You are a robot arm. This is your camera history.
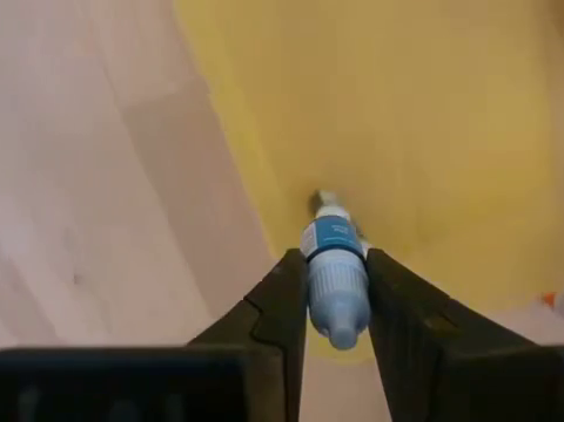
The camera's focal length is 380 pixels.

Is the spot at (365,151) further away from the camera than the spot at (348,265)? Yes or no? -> yes
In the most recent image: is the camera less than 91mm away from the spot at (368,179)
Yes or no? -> no
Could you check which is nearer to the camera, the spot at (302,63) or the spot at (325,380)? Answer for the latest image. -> the spot at (302,63)
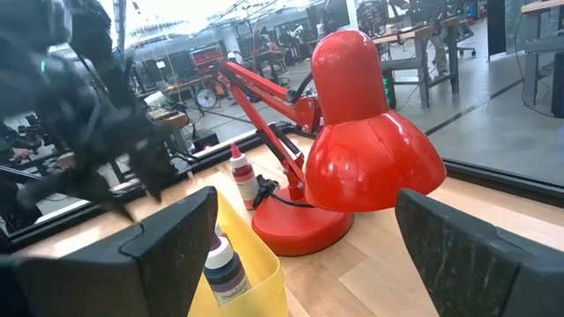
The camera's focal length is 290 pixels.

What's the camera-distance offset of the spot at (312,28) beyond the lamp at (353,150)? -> approximately 3697mm
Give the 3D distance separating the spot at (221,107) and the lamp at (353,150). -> approximately 4031mm
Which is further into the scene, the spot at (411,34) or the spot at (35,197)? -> the spot at (411,34)
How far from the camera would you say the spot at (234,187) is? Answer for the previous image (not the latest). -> approximately 217mm
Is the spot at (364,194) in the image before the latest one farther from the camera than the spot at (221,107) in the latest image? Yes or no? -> no
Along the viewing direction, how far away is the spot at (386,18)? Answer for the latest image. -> approximately 3085mm
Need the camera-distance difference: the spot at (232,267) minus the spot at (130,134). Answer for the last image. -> approximately -68mm
